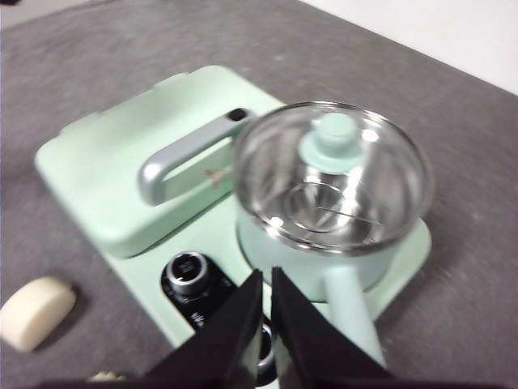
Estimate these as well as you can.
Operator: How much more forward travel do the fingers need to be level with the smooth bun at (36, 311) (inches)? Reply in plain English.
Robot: Ignoring sideways offset, the smooth bun at (36, 311) is ahead of the fingertips along the gripper's axis by 6.3in.
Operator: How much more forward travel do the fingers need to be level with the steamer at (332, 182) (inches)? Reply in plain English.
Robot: Ignoring sideways offset, the steamer at (332, 182) is ahead of the fingertips along the gripper's axis by 7.2in.
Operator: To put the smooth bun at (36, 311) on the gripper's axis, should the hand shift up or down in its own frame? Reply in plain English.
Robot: To aim directly at the smooth bun at (36, 311), the end effector must shift, in its own frame, down.
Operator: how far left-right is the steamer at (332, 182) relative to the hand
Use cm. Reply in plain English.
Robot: To be in line with the steamer at (332, 182), the fingertips should slide 5.5cm right.
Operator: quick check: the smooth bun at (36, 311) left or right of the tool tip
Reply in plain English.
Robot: Relative to the gripper, the smooth bun at (36, 311) is on the left.
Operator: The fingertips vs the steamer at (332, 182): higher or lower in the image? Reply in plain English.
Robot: The fingertips are lower in the image.
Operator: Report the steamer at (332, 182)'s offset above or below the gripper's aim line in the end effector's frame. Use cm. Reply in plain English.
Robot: In gripper coordinates, the vertical correction needed to align with the steamer at (332, 182) is 3.0cm down.
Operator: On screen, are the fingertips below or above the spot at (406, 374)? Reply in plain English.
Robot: The fingertips appear above the spot at (406, 374) in the photo.
